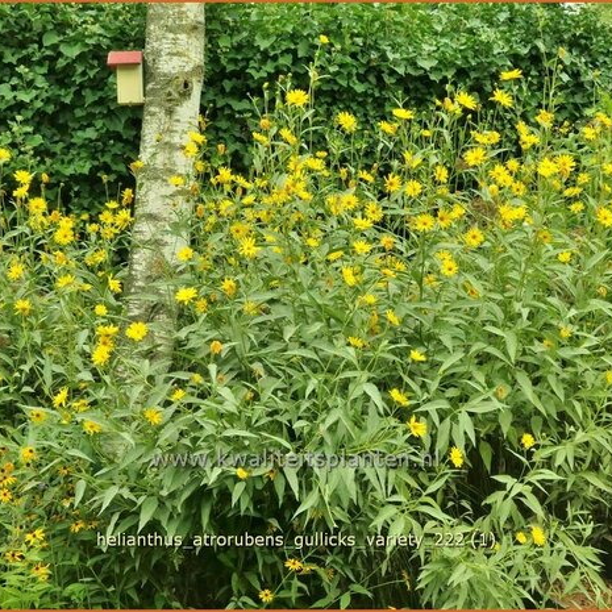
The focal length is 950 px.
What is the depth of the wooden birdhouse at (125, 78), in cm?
340.4
